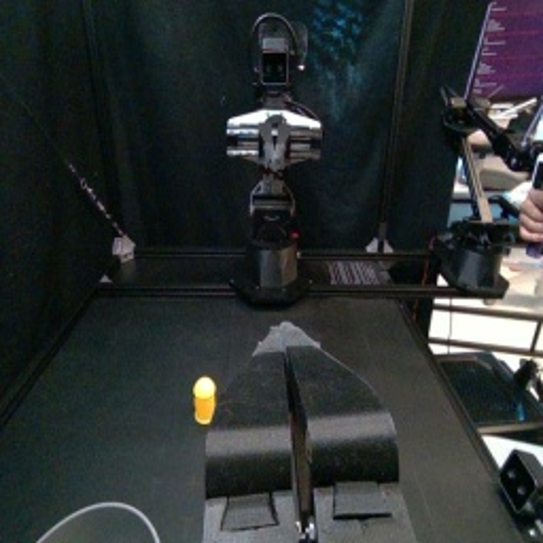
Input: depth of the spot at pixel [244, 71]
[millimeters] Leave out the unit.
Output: 924
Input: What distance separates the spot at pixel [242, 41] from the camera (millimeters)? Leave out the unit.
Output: 902
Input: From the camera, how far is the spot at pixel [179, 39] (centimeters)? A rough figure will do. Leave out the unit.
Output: 90
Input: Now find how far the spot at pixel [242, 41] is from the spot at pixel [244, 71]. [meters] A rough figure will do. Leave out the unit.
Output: 0.06
